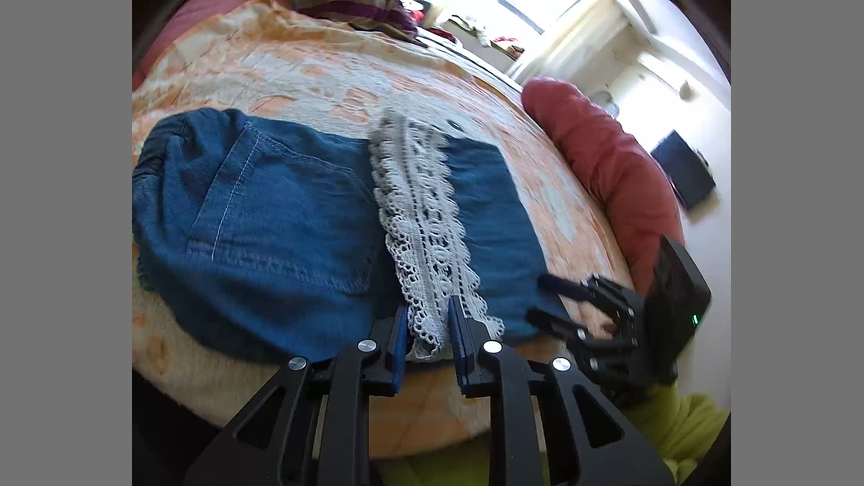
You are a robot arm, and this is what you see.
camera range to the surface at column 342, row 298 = 108 millimeters
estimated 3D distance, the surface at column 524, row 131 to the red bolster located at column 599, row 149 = 287 millimeters
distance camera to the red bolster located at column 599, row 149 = 557 millimeters
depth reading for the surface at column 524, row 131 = 566 millimeters
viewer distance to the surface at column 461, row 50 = 1043 millimeters
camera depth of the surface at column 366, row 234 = 142 millimeters
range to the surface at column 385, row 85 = 307 millimeters
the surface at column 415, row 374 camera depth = 122 millimeters
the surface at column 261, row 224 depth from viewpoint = 96 millimeters
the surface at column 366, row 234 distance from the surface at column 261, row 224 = 67 millimeters
